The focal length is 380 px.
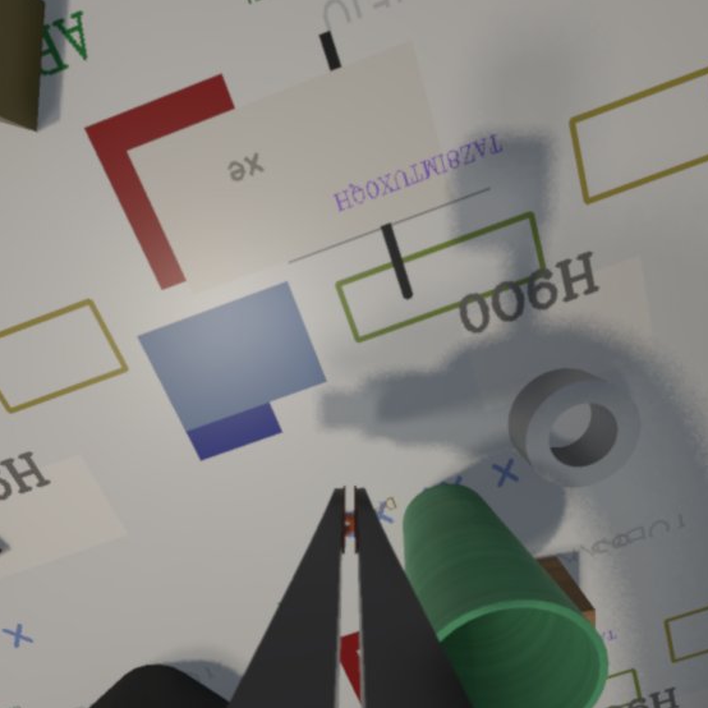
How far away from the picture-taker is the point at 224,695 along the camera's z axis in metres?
0.228

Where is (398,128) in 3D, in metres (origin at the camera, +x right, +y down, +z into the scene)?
(0.018, -0.094, 0.157)

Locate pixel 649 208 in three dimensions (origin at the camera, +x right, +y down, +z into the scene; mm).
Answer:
(132, -65, 168)

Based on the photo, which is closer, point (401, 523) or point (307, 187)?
point (307, 187)

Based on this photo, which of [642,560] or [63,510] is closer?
[63,510]

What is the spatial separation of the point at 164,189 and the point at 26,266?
7.0 cm

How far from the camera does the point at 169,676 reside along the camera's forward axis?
0.216 m

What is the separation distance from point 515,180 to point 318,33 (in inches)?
3.89

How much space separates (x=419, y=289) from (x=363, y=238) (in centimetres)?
3.4

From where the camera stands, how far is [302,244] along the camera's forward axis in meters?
0.167

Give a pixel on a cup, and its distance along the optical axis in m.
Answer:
[491, 577], 0.130 m

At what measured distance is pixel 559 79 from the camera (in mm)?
155

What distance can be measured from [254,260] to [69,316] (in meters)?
0.088

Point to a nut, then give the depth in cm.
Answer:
(350, 525), 20.0 cm

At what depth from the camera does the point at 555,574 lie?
0.653 ft

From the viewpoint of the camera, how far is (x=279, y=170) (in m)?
0.159

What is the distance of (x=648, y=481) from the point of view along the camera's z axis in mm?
202

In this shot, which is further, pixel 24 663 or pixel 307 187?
pixel 24 663

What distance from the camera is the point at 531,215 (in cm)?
16.7
